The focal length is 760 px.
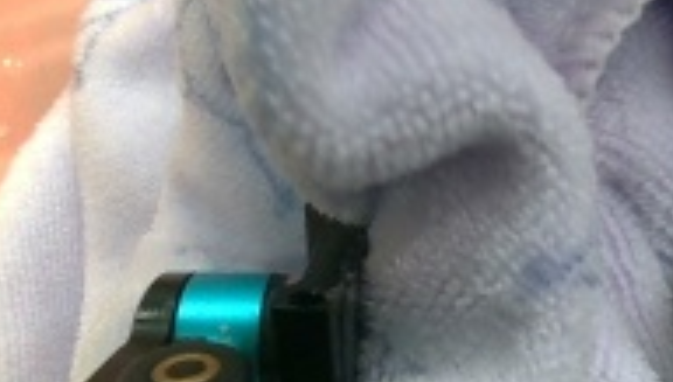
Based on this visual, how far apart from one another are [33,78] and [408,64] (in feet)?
0.39

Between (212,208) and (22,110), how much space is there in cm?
8.4

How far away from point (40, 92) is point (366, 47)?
0.369 feet

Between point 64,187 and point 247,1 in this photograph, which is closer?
point 247,1

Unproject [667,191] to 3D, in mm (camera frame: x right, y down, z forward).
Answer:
(37, 0, 81)

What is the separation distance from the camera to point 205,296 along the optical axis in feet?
0.28

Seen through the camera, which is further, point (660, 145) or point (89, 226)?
point (89, 226)

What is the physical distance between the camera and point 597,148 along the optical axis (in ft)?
0.27

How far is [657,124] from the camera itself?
0.08 meters

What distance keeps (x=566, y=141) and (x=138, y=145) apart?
0.216 ft

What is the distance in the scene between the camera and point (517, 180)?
0.239 ft

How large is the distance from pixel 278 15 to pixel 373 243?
2.6 cm

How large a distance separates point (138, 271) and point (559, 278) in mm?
57

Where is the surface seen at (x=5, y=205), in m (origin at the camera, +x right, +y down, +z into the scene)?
(-0.053, 0.002, 0.134)

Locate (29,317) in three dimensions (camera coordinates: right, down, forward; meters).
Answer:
(-0.043, 0.018, 0.115)

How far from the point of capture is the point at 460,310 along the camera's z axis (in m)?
0.08

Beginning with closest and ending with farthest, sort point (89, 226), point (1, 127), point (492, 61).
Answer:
point (492, 61) < point (89, 226) < point (1, 127)

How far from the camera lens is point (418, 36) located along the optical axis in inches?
2.84

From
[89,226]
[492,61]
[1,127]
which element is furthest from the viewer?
[1,127]

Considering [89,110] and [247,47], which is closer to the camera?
[247,47]

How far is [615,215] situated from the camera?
83 millimetres

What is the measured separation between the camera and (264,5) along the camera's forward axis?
7.1 cm

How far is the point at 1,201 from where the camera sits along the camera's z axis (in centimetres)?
14.1
